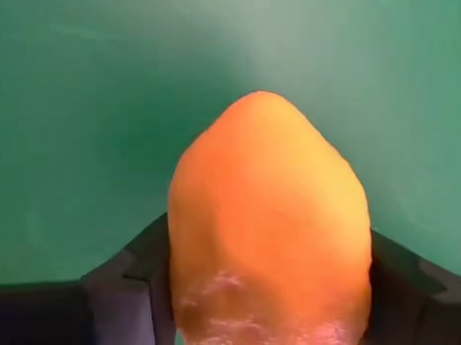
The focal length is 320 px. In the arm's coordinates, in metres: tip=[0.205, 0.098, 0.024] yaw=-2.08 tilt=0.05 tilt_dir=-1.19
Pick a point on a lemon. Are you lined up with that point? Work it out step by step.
Lemon: at (266, 257)
Where the gripper would land: (269, 224)
Error right in the picture: about -0.007 m
Error up in the picture: about 0.012 m (measured in the arm's xy plane; from this camera angle, the point appears below the landing spot)
Picture right, in the arm's axes = (cos(yaw), sin(yaw)) = (cos(-2.08), sin(-2.08)) = (-0.487, -0.873)
Picture up, in the arm's axes = (-sin(yaw), cos(yaw)) = (0.873, -0.487)
Move = error right * picture right + error up * picture up = -0.007 * (-0.487, -0.873) + 0.012 * (0.873, -0.487) = (0.014, 0.000) m
Target = tip + move = (0.205, 0.098) + (0.014, 0.000) = (0.219, 0.098) m
Length of the move = sqrt(0.014^2 + 0.000^2) = 0.014 m
Lined up (within 0.02 m)? 0.014 < 0.02, so yes
